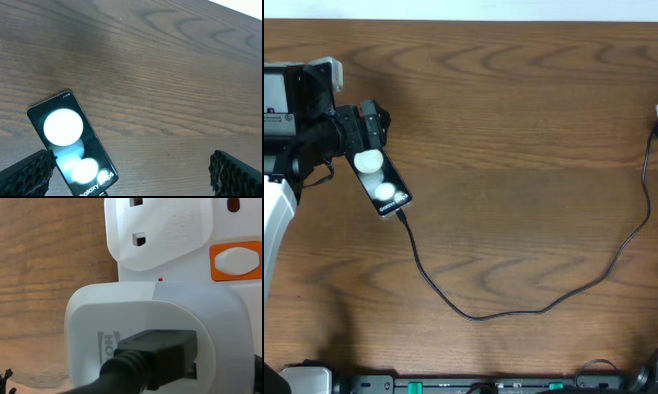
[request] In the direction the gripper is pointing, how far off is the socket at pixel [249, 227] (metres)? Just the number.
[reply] 0.027
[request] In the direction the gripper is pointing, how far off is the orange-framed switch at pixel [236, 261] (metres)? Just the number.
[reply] 0.022
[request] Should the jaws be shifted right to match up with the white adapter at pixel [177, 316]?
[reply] Yes
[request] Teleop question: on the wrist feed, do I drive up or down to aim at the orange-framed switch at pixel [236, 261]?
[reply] up
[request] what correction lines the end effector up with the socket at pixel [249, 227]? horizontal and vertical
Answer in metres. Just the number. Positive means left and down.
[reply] -0.057, -0.057
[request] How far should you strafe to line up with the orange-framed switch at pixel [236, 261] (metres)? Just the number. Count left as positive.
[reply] -0.052
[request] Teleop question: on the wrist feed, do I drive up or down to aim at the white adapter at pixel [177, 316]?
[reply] up
